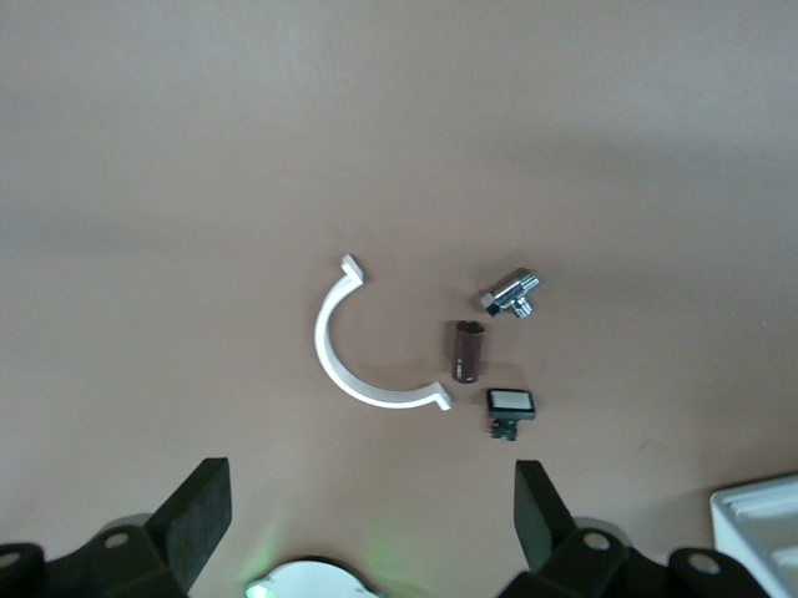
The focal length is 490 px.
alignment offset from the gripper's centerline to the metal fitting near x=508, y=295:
11.4cm to the right, 4.3cm up
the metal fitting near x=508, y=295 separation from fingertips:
34.2cm
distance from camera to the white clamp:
53.6cm
